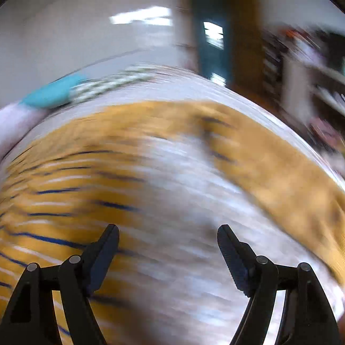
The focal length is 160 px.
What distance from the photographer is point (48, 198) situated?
7.48 inches

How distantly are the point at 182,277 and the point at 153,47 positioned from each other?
229.0 cm

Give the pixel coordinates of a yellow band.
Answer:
(291, 180)

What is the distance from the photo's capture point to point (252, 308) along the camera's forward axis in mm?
38

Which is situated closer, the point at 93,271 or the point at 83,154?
the point at 93,271

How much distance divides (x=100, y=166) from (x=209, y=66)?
124.27 inches

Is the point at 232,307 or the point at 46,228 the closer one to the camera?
the point at 232,307

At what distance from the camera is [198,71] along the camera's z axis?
2.53 metres

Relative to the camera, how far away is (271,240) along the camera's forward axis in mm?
124

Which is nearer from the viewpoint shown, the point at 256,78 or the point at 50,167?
the point at 50,167

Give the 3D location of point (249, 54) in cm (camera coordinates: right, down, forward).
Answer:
(126.9, -197.9, 196.0)

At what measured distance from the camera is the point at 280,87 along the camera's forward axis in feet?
5.05

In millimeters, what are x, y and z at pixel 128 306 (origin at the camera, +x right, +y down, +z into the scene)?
(-36, 111, 98)

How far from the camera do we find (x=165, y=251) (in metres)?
0.14

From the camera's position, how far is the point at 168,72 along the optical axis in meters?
0.93

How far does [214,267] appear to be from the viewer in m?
0.12

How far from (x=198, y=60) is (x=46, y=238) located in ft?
10.15

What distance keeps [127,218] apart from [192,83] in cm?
61.1
